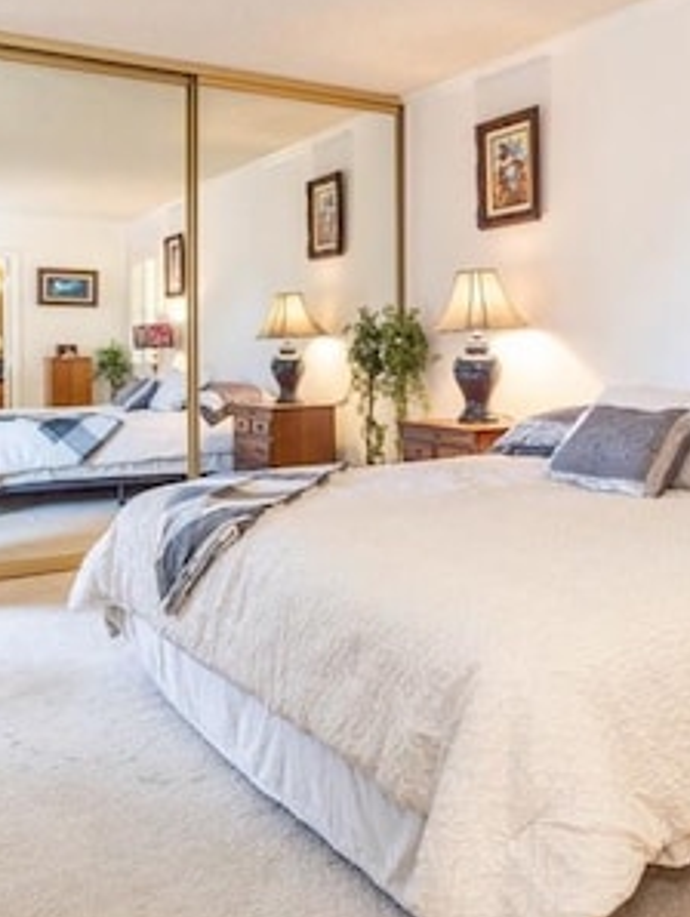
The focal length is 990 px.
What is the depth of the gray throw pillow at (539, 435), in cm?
368.9
